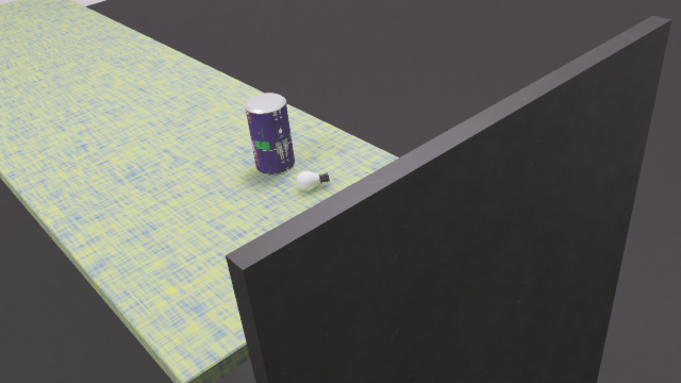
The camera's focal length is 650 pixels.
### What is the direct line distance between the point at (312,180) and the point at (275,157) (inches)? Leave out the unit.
3.3

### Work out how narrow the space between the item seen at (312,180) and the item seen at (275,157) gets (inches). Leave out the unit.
1.9

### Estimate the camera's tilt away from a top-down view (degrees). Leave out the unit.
56

